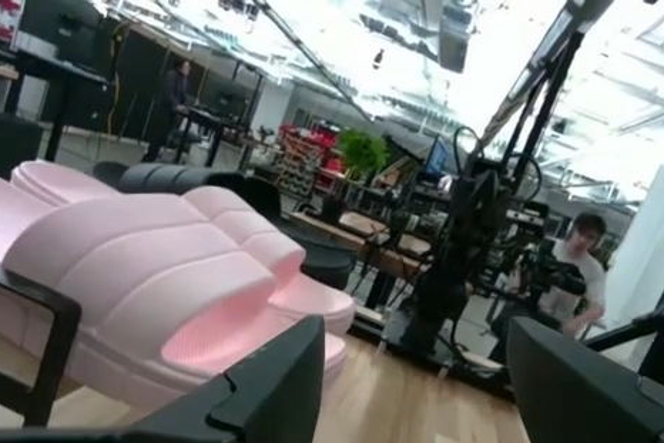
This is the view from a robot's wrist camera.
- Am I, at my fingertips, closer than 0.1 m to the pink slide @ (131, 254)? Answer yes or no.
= No.
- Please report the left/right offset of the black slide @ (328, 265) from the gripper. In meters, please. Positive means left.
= +0.057
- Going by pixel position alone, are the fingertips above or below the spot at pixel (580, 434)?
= Above.
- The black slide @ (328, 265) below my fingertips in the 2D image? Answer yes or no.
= No.
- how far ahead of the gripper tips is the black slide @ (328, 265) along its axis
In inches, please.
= 10.4
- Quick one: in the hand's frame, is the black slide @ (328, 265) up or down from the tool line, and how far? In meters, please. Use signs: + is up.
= -0.080
